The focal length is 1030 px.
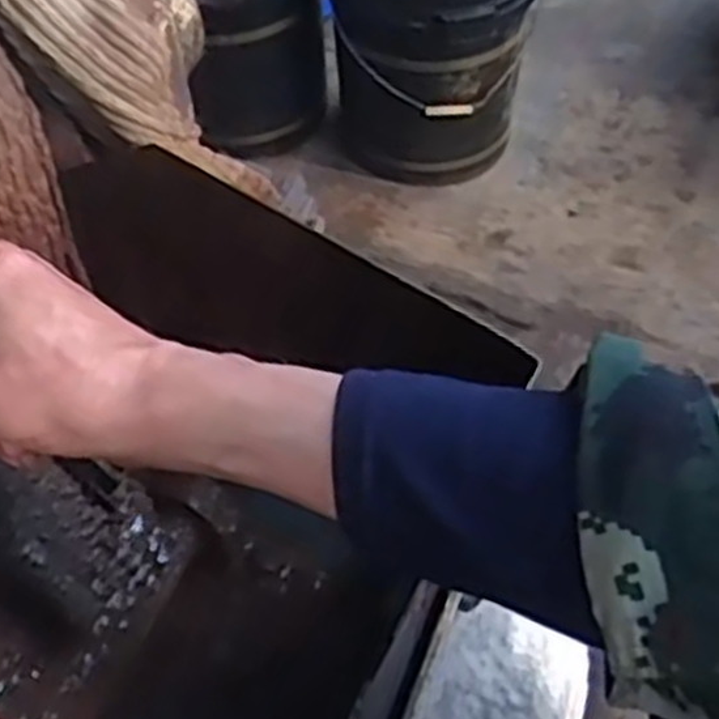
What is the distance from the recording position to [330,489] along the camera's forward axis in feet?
1.169

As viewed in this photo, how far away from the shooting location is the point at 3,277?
1.194 feet

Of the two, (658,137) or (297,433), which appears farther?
(658,137)

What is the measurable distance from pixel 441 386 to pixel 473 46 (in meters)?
1.429

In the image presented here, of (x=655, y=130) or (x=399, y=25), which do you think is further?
(x=655, y=130)

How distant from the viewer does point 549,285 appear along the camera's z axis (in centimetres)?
175.6

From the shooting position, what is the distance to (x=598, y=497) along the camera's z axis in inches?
12.76

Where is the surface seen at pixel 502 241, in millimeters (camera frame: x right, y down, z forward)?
(252, -210, 1833)

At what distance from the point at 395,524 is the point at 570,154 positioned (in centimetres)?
174.9

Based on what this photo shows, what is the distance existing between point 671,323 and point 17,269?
1458mm

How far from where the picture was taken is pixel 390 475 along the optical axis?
34.3 cm

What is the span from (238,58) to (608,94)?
0.789 meters

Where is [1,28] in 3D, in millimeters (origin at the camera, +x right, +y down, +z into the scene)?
(-199, -184, 555)

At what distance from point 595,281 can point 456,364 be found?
128.2 cm

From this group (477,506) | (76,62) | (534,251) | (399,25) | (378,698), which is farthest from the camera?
(534,251)

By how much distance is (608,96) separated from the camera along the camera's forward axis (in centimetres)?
212.5

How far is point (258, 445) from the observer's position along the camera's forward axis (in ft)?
1.161

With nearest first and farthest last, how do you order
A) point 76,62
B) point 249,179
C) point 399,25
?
1. point 76,62
2. point 249,179
3. point 399,25

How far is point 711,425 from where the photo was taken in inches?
12.73

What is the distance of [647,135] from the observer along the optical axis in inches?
78.79

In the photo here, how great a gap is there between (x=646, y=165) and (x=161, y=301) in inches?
59.01

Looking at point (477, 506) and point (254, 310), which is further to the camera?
point (254, 310)

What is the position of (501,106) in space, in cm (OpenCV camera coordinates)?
(25.8, -46.2, 187.1)
